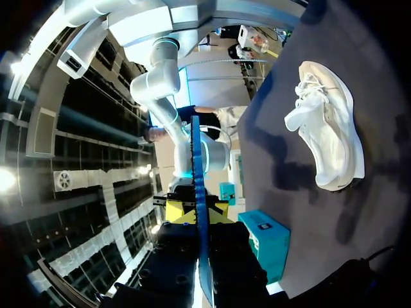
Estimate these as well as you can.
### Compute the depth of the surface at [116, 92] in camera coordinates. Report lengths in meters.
3.631 m from the camera.

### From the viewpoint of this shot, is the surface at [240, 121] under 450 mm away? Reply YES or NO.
NO.

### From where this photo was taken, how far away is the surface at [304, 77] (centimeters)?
Estimated at 19.2 cm.

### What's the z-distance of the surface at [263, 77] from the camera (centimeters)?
The camera is 177.1 cm from the surface at [263, 77].

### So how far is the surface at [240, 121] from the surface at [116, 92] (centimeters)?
Best guess: 469.3 cm.

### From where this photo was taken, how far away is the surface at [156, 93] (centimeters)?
42.3 cm.

